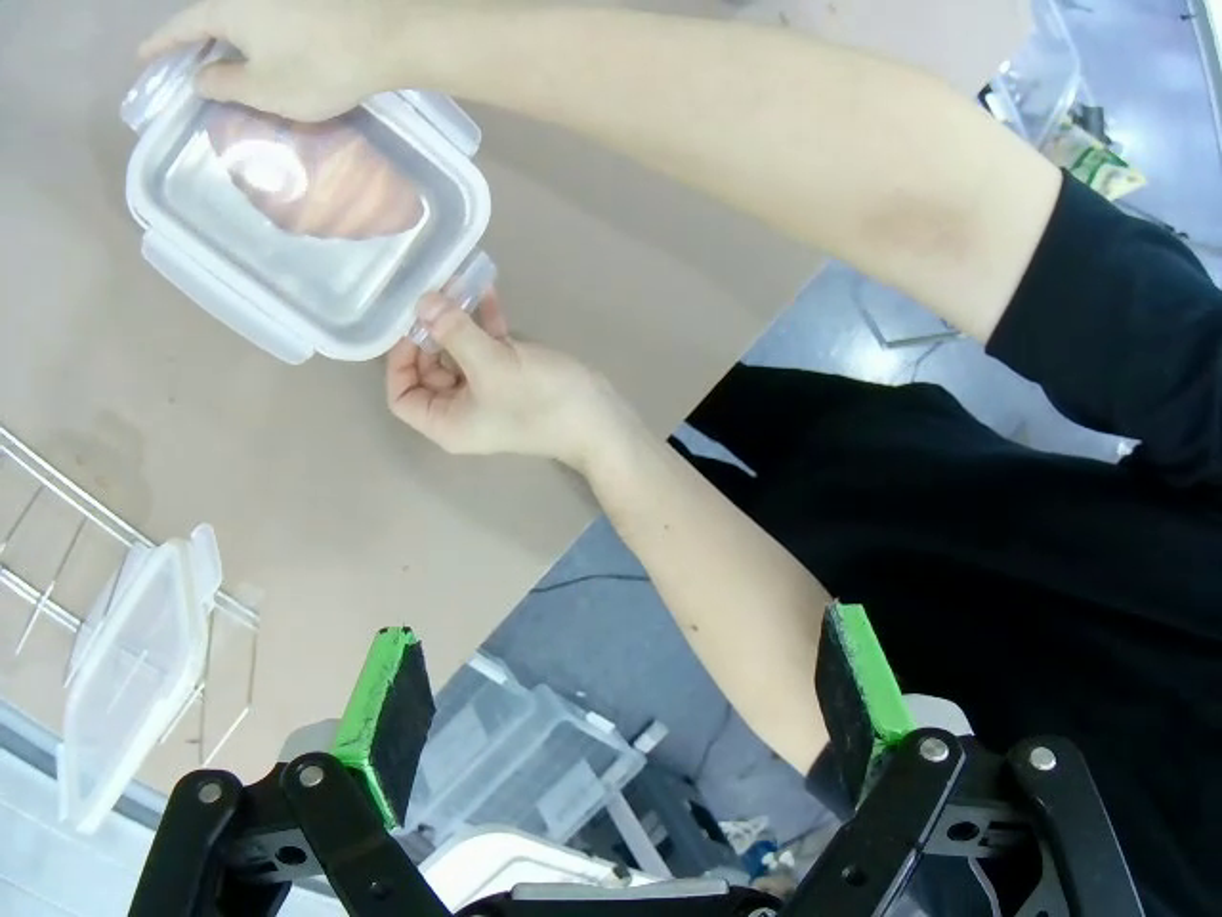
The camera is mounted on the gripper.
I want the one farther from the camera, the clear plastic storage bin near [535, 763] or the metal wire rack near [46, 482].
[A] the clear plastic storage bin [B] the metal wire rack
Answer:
A
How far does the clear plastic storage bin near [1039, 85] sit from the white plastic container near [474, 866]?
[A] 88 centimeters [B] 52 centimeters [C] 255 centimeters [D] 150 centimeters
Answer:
C
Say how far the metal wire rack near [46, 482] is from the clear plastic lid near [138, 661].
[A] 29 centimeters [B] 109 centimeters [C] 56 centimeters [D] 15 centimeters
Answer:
D
